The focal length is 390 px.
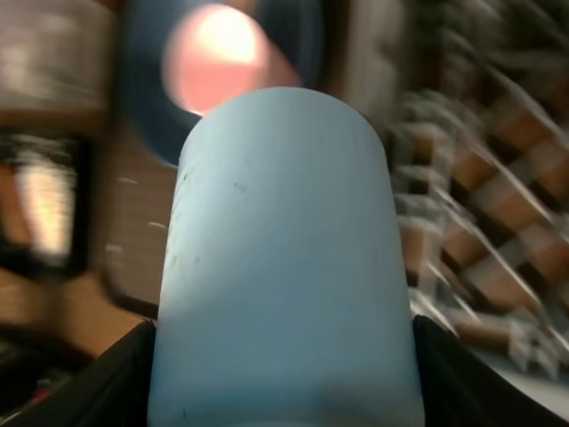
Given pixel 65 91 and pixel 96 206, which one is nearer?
pixel 65 91

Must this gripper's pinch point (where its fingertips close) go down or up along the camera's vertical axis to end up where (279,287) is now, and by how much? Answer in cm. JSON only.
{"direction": "up", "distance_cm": 2.1}

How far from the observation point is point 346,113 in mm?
95

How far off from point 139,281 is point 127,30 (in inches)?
10.95

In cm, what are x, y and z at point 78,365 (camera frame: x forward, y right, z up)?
(9.1, -5.0, -3.7)

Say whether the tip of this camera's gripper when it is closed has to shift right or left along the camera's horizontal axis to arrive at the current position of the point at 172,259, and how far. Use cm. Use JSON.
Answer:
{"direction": "left", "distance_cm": 2.3}

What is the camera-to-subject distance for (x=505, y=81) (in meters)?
0.256

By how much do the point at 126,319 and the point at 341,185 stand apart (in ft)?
1.379

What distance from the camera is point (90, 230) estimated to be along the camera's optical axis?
1.483 ft

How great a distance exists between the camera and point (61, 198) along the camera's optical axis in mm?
475

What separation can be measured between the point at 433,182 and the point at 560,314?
116mm

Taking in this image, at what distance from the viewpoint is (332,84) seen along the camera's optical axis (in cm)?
31.7

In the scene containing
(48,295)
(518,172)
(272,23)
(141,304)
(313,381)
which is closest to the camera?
(313,381)

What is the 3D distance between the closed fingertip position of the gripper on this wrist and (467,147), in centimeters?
23.3

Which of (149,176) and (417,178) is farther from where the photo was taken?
(149,176)

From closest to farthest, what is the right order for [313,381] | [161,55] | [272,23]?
[313,381]
[272,23]
[161,55]

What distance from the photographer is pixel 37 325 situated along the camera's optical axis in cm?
51.2

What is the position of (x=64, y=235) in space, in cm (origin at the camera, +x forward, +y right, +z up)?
(47.4, -27.7, -2.8)

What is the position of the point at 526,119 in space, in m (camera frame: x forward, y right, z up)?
(0.255, 0.159, 0.062)

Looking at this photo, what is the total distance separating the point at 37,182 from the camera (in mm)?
497

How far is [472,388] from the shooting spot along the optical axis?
0.069 metres

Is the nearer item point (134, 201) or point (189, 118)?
point (189, 118)

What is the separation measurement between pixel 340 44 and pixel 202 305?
0.956 feet

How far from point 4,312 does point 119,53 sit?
0.414m

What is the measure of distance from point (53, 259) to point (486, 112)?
0.504m

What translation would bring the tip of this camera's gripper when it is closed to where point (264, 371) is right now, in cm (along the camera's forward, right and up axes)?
(-2.9, 0.0, 0.7)

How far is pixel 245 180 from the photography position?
8.4 centimetres
